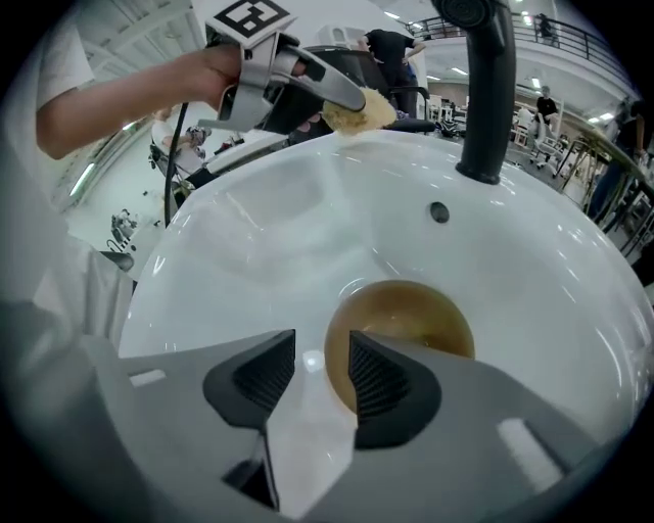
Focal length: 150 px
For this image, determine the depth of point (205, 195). 23.9 cm
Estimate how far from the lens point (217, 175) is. 70.3 cm
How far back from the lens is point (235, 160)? 69.3 cm
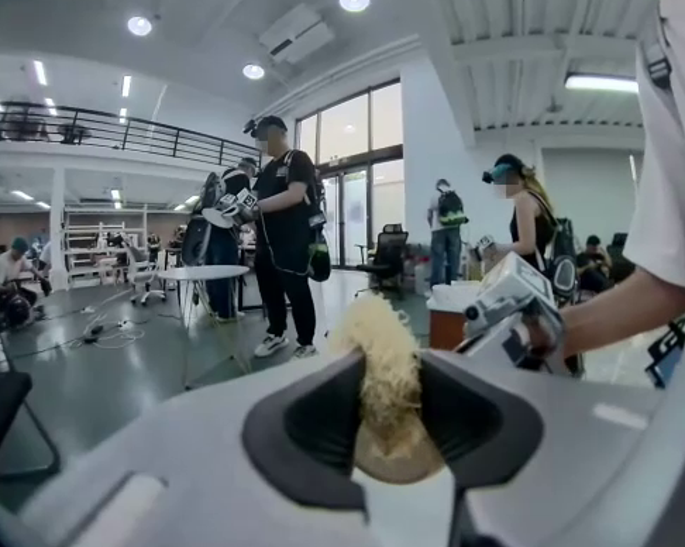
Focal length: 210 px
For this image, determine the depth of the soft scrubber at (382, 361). 9.8 cm
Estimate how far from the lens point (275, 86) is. 499.9 cm
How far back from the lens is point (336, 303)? 293.8 cm
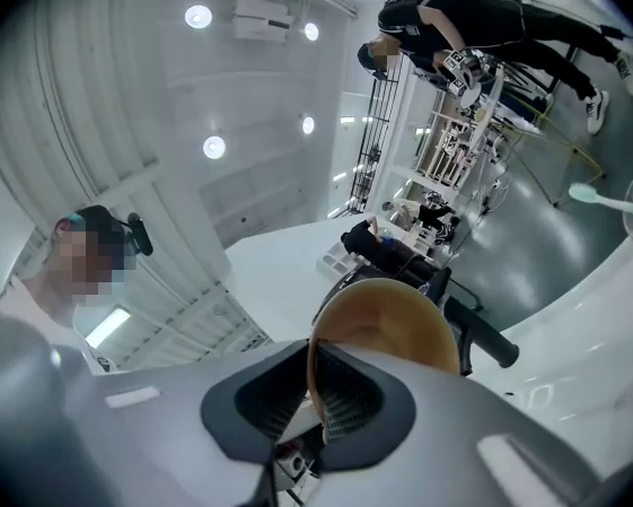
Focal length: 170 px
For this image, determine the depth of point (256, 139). 479.7 cm
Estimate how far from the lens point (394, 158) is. 520.6 cm
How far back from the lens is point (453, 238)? 279.6 cm
